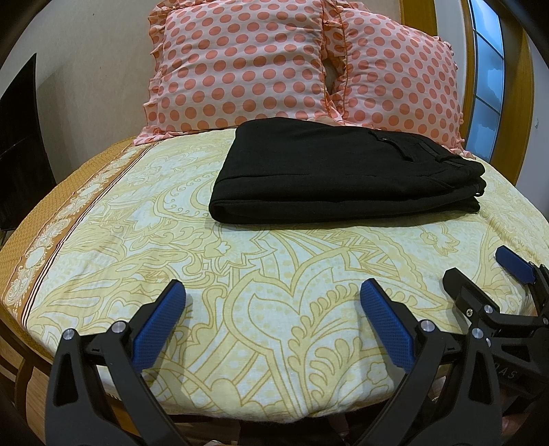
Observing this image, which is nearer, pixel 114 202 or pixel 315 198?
pixel 315 198

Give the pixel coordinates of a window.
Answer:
(487,69)

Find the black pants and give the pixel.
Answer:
(343, 172)

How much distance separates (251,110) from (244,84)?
0.063 metres

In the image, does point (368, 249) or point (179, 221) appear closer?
point (368, 249)

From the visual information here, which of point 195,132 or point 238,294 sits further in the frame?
point 195,132

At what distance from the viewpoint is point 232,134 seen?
0.376 m

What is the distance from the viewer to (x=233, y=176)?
168 mm

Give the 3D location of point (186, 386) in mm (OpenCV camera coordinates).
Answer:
(-40, 74, 69)

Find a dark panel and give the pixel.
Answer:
[21, 137]

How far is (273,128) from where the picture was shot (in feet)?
0.920

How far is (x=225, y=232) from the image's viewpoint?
0.155 meters

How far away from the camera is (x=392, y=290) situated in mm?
110

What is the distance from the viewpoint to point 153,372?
7.2 centimetres

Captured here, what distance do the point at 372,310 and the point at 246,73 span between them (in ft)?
1.545

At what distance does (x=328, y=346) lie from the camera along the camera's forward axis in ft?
0.288

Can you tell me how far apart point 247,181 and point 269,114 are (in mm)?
320

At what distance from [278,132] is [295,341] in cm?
26.2

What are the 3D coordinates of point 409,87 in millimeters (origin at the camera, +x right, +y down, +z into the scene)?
(321, -323, 340)

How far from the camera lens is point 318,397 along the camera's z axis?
0.068m

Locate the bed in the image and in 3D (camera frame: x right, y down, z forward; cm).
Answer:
(240, 292), at (-1.9, 3.8, 11.4)
